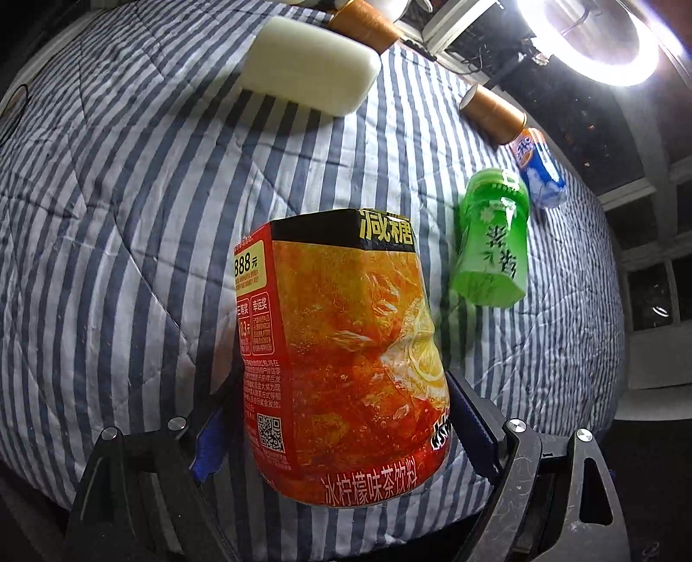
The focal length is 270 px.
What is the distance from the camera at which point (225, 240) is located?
0.483 feet

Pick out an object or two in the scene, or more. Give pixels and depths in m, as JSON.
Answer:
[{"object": "striped bed", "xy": [130, 260], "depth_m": 0.120}, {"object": "iced-tea bottle", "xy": [342, 355], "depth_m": 0.076}]

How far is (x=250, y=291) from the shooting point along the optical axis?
90mm

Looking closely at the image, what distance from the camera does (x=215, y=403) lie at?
8.3cm

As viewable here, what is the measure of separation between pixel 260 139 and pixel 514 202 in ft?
0.701

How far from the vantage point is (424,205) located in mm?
219

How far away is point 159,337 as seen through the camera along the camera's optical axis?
0.400ft

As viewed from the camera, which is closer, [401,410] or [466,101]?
[401,410]

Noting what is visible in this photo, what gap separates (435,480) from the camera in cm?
17.7

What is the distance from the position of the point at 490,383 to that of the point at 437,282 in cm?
11.2

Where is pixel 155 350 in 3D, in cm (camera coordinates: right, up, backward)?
(-10.8, -3.1, -11.9)

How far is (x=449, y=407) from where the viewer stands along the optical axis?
9.1 centimetres

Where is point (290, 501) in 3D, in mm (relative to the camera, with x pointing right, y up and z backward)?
(-37, -133, -131)

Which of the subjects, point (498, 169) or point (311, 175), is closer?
point (311, 175)

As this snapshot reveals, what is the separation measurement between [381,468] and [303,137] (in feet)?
0.705

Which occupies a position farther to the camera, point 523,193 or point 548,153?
point 548,153

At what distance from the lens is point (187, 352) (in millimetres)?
128

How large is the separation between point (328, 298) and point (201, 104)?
0.205m
